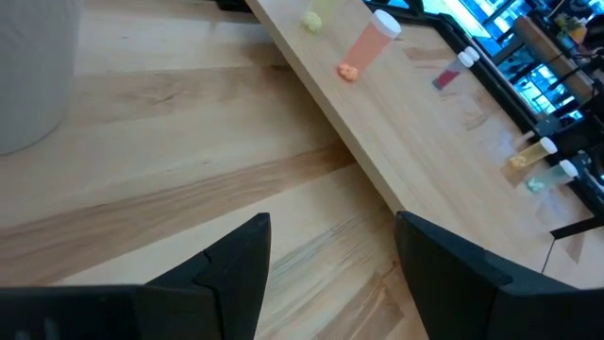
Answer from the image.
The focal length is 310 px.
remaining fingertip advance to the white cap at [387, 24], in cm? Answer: approximately 18.0 centimetres
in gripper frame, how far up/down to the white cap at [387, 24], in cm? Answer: up 8.5 centimetres
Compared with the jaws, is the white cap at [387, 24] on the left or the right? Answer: right
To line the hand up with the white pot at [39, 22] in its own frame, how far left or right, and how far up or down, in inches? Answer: left 4.8 inches, then up 2.8 inches
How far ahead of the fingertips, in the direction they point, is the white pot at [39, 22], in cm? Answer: approximately 4.6 centimetres
